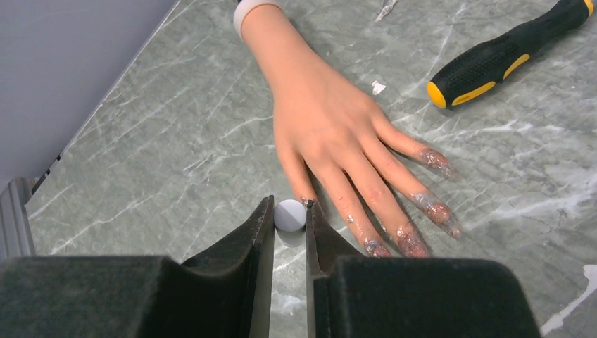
[request] I'm checking: the spot at column 41, row 252 further than 260 millimeters from the camera?
[reply] Yes
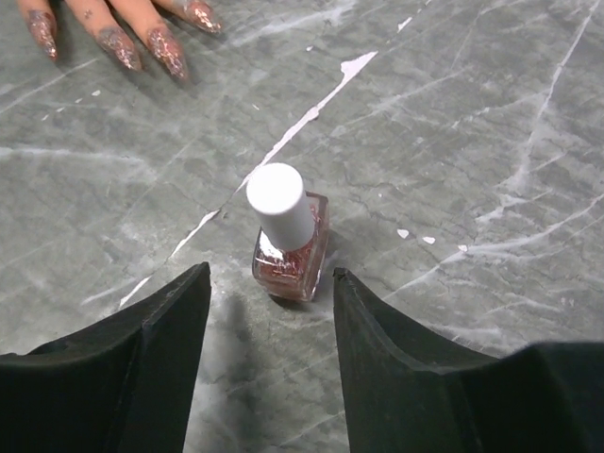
[request] I'm checking: the spot at column 293, row 192 further than 200 millimeters from the camera?
[reply] No
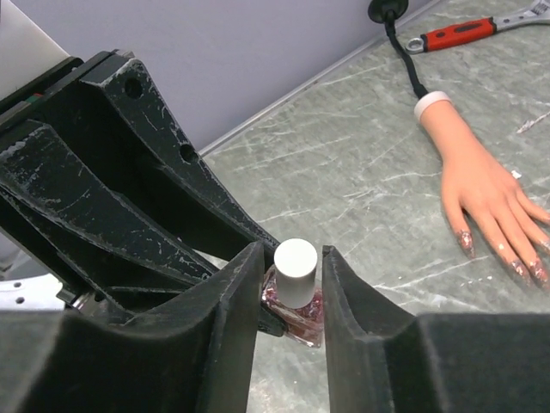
[request] I'm checking: the spot at column 18, row 286 further than 200 millimeters from the camera?
[reply] Yes
